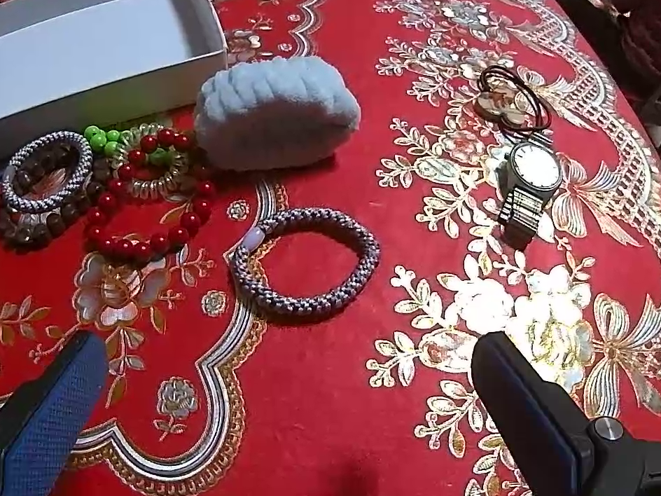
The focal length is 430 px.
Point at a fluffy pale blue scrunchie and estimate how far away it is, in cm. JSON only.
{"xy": [281, 111], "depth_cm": 19.8}
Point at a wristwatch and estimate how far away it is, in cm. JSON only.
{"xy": [530, 174], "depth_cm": 21.3}
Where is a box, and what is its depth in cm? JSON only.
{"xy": [117, 45], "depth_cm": 31.2}
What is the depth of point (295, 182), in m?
0.22
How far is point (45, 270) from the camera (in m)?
0.19
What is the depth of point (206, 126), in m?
0.20
